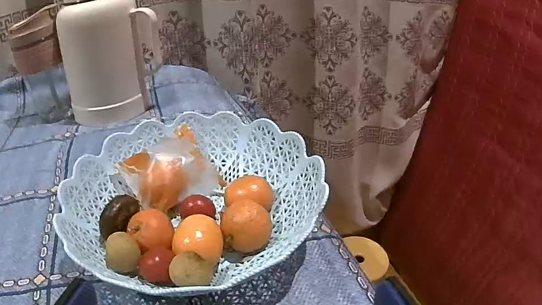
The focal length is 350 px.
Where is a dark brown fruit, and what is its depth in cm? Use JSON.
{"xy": [121, 208], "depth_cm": 25.7}
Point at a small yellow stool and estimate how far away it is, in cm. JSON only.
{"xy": [369, 253], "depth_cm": 102.9}
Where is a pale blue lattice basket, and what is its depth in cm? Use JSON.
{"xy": [237, 147], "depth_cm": 34.8}
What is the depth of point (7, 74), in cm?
54.2
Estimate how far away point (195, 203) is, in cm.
28.1
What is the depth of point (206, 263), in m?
0.222
